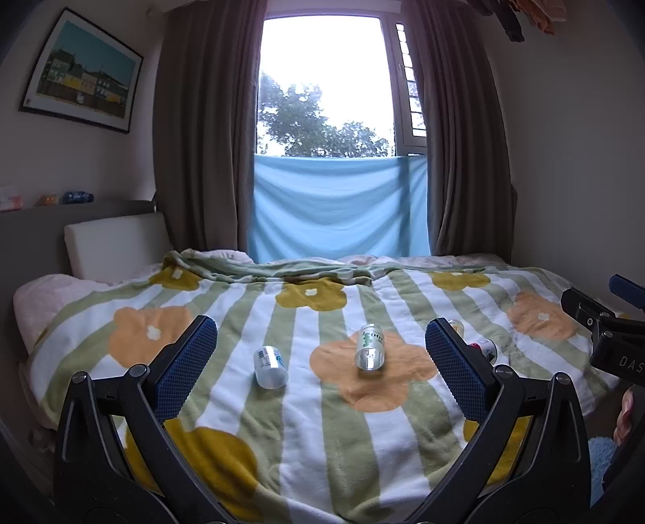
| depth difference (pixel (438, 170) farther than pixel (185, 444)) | 1005 millimeters. |
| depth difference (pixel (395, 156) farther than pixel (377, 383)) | 996 millimeters. |
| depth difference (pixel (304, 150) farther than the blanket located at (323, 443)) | 1103 millimeters. |
